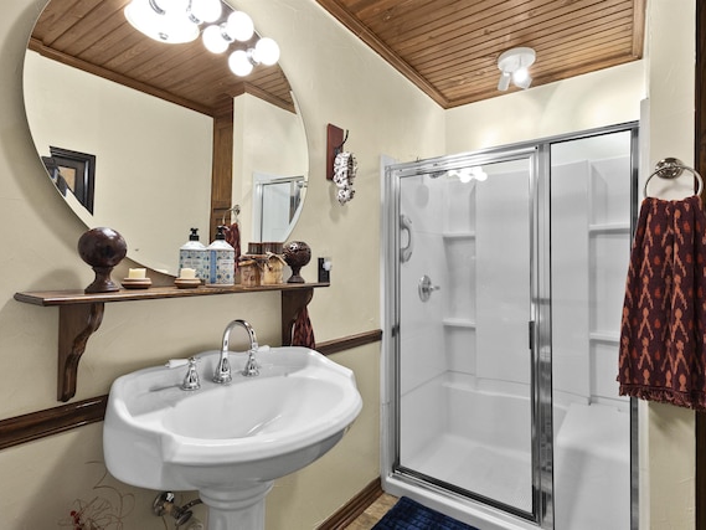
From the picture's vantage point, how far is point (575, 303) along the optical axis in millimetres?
1812

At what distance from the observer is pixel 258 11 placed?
149 cm

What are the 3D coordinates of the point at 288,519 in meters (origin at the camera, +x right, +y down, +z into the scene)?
(-0.26, 1.04, 1.61)

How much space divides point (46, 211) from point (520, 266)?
6.13ft

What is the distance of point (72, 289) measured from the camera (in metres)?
1.03

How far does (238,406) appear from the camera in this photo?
1.20m

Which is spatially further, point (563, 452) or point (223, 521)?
point (563, 452)

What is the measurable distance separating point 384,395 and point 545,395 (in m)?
0.82

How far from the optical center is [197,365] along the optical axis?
1.20 meters

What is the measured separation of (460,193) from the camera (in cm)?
221

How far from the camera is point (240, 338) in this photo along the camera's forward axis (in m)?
1.42

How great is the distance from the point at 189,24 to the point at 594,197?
182cm

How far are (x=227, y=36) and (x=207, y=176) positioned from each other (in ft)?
1.66

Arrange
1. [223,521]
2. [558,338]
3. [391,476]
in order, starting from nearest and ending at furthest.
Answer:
[223,521]
[558,338]
[391,476]

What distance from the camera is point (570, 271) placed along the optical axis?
1820mm

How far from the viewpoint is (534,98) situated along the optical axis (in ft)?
8.51

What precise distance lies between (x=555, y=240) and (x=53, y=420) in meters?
1.93

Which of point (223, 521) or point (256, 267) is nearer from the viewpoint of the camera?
point (223, 521)

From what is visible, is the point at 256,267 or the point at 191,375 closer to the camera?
the point at 191,375

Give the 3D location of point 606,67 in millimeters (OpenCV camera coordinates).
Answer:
(1552, -1207, 2346)

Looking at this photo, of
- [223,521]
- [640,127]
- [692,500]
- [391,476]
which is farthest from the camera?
[391,476]

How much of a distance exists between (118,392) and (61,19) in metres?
0.96

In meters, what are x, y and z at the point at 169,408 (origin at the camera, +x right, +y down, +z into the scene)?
(-0.49, 0.39, 1.06)
